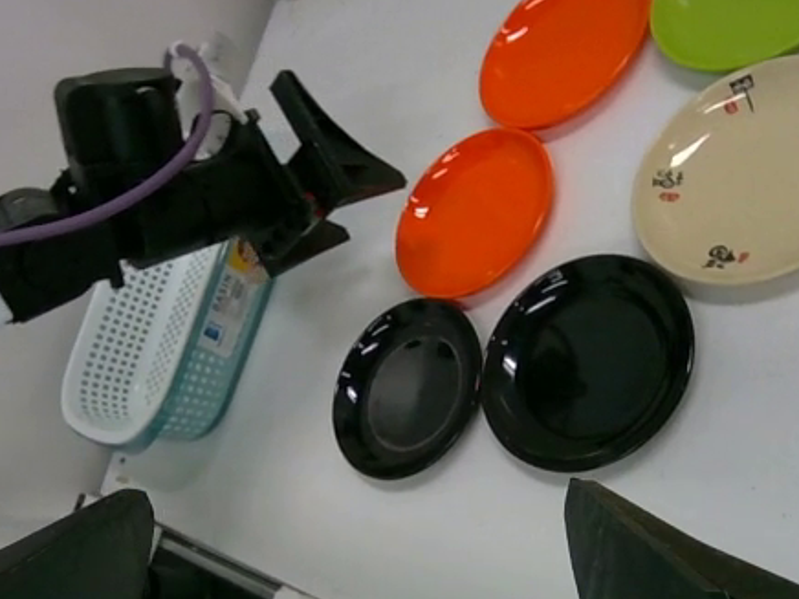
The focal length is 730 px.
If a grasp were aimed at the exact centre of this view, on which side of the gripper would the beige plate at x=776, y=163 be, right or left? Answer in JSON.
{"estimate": "right"}
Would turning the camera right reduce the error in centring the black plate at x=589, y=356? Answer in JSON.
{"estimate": "yes"}
